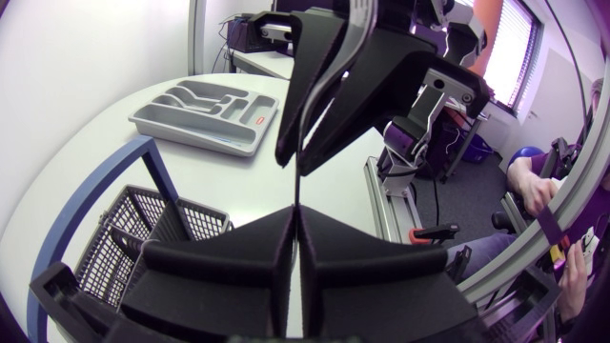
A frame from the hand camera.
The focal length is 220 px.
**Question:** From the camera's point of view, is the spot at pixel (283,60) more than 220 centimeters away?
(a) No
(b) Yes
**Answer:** a

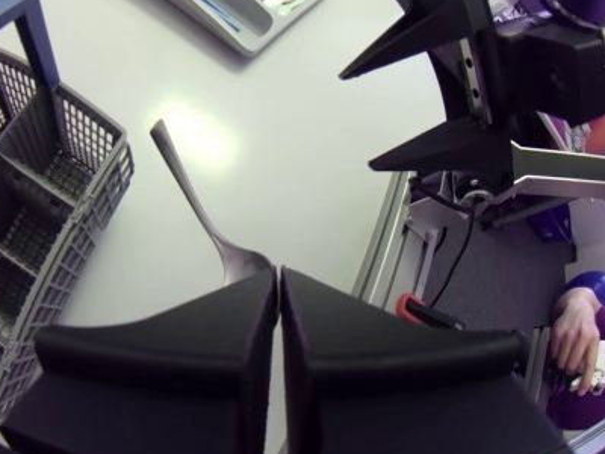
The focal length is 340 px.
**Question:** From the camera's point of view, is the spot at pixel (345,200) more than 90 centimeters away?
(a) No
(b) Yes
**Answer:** a

